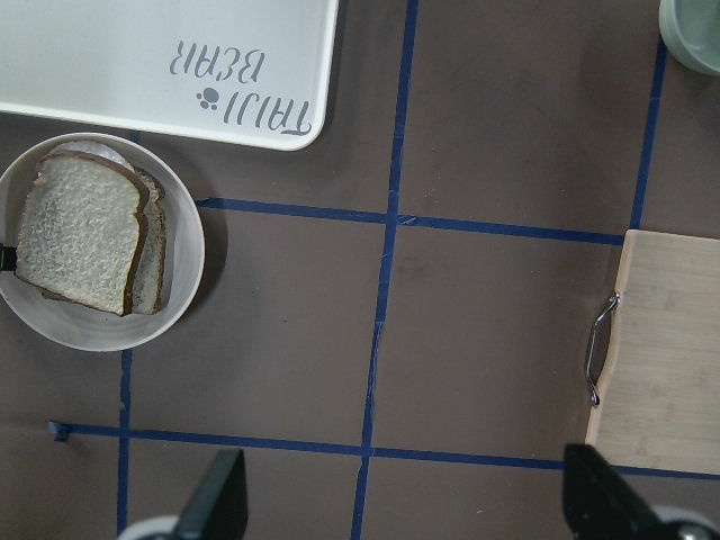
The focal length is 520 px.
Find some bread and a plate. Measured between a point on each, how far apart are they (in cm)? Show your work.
Bread: pixel (83, 224), depth ≈ 45.0 cm
Plate: pixel (79, 326), depth ≈ 49.8 cm
Gap across the image ≈ 9.9 cm
Depth gap = 49.8 - 45.0 = 4.8 cm
Total distance = sqrt(gap across the image^2 + depth gap^2) = sqrt(9.9^2 + 4.8^2) = 11.0 cm
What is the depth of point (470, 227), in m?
0.503
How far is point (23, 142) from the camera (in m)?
0.480
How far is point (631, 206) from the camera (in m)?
0.504
